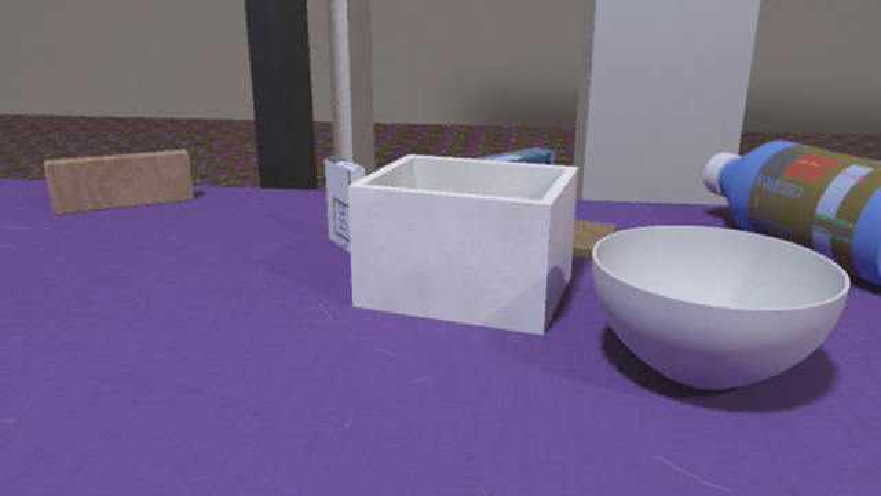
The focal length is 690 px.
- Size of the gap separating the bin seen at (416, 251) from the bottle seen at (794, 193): 12.8 cm
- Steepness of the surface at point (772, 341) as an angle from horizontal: 78 deg
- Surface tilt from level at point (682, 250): 80 deg
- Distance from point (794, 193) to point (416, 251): 22.8 cm
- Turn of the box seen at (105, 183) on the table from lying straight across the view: 26 deg
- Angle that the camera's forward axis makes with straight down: 71 deg
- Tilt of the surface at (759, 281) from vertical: 23 deg
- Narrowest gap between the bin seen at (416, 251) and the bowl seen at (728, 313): 2.1 cm
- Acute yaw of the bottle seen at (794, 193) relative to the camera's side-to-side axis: 71 deg
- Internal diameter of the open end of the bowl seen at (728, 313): 9.2 cm
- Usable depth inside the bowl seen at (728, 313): 4.5 cm
